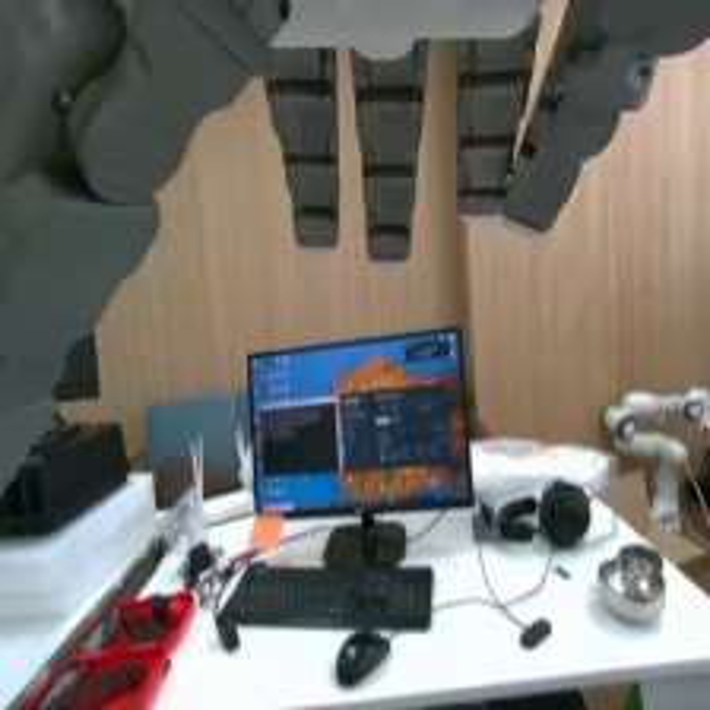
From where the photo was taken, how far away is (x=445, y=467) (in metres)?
1.029

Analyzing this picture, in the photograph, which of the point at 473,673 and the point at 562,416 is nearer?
the point at 473,673

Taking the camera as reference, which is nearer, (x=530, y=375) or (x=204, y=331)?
(x=530, y=375)

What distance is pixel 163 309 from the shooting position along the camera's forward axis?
2.815 m

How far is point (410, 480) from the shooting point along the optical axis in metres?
1.043

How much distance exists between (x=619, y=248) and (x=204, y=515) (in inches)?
95.08

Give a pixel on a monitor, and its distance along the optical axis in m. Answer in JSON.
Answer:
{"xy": [359, 426], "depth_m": 1.068}

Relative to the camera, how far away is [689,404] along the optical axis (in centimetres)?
234.6

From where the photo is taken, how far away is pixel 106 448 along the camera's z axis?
3.931 ft

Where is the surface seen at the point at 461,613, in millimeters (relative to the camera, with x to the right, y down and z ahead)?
(198, 383, 844)

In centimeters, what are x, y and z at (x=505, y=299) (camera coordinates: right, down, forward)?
(80.9, -22.5, 241.1)

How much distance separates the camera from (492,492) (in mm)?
1104

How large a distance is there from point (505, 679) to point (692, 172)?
8.843ft

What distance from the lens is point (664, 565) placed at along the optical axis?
0.877m

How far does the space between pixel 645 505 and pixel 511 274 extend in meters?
1.069

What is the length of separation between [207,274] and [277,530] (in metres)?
2.019

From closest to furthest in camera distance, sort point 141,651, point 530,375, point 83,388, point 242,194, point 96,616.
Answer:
point 141,651 < point 96,616 < point 83,388 < point 530,375 < point 242,194

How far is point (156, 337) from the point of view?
9.277ft
